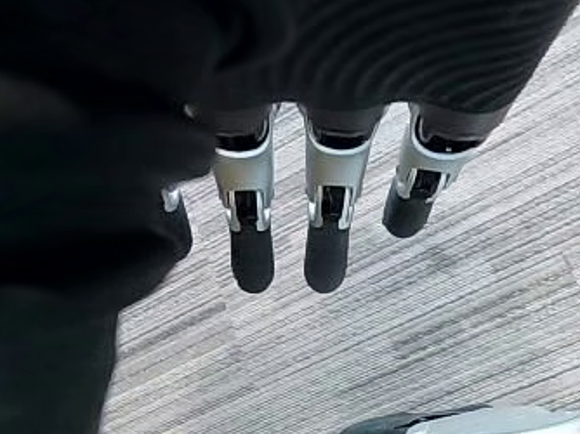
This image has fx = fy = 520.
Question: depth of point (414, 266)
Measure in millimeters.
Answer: roughly 576 mm

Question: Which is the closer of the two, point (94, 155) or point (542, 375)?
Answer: point (94, 155)

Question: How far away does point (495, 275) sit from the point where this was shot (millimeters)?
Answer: roughly 541 mm

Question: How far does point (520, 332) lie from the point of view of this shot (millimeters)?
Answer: roughly 514 mm

